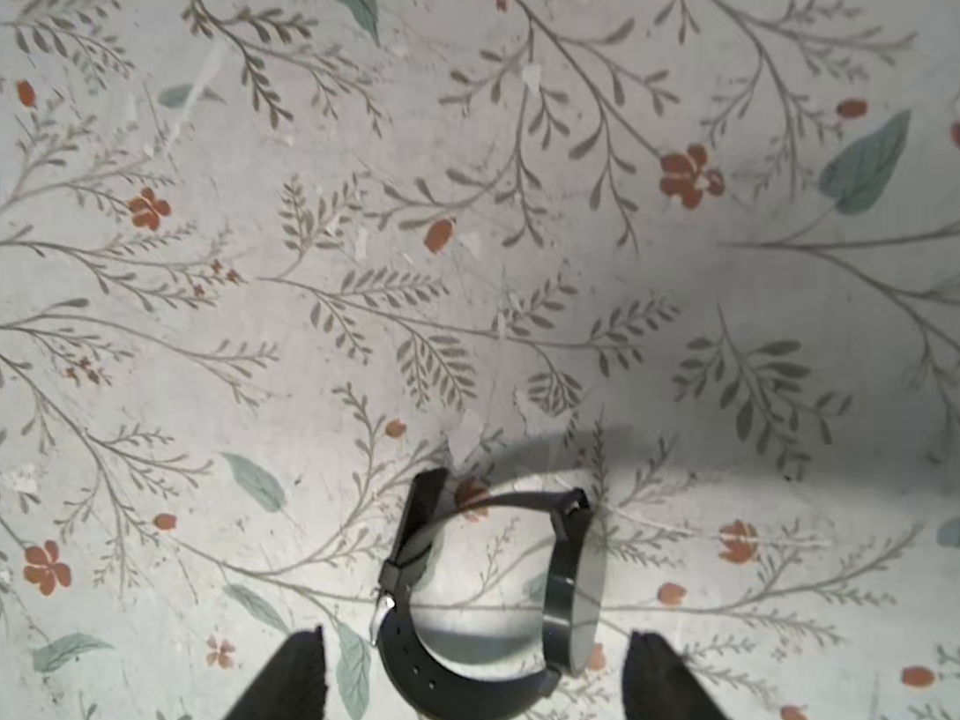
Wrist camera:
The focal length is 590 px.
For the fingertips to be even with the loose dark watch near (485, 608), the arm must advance seven centimetres.
